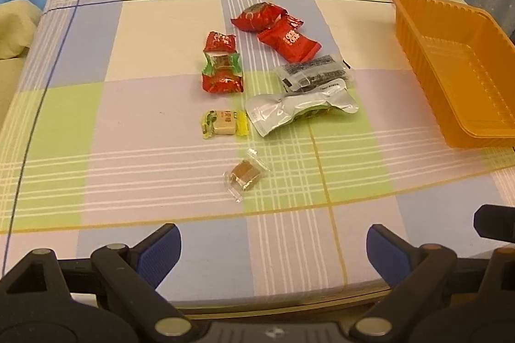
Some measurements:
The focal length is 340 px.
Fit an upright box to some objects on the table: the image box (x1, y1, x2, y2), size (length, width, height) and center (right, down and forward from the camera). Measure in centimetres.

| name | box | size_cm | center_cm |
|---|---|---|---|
| silver snack packet | [245, 79, 358, 137] | [11.0, 5.0, 2.5] | [4.5, -6.9, 35.0] |
| red wrapped candy | [202, 69, 244, 94] | [4.0, 2.4, 1.8] | [-3.8, -9.1, 35.7] |
| silver snack packet | [275, 55, 348, 93] | [7.9, 4.2, 2.1] | [6.3, -10.7, 37.6] |

